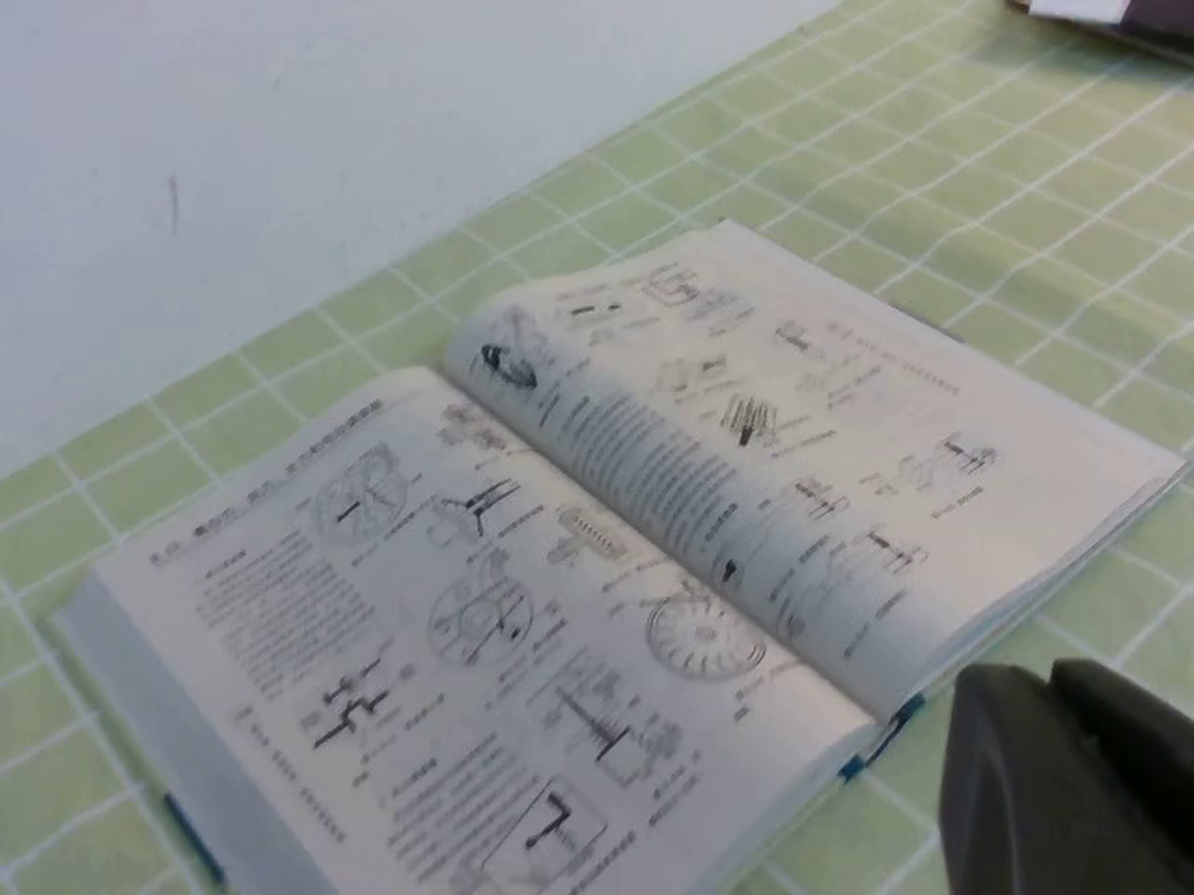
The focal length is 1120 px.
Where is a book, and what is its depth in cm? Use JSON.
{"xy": [603, 586], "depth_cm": 41.9}
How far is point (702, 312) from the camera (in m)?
0.56
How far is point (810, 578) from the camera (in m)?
0.41
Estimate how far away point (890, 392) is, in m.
0.50
